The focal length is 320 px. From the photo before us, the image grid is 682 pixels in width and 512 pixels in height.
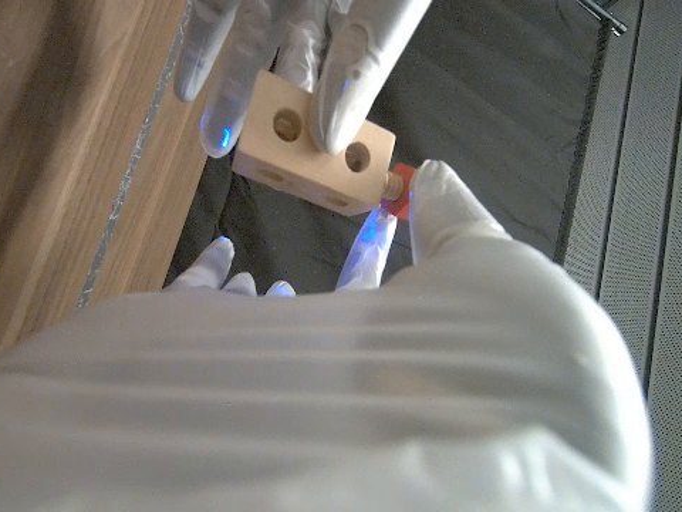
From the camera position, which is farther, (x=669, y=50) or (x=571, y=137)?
(x=669, y=50)

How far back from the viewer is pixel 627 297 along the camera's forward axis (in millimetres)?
1456

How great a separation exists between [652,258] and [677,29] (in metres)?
0.943

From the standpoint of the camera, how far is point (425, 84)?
2.400ft

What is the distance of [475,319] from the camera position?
0.217 ft

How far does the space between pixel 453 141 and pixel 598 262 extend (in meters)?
1.149

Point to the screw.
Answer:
[402,191]

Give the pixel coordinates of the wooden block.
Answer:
(313,147)

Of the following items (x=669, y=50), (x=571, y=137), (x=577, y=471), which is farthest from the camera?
(x=669, y=50)

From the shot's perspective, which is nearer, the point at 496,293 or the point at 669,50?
the point at 496,293

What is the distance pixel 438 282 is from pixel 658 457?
190.4 centimetres

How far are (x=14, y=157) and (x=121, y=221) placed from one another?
147 mm

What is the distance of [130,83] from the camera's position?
0.233 metres

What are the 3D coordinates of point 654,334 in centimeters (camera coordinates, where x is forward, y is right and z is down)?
(143.9, 125.9, 30.1)

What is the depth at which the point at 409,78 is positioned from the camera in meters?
0.719

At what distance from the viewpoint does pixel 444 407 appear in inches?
2.20

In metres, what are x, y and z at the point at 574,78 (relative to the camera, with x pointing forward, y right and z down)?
(0.891, 0.582, -0.412)

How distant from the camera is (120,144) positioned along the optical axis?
0.244 m

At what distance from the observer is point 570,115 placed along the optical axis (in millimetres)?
872
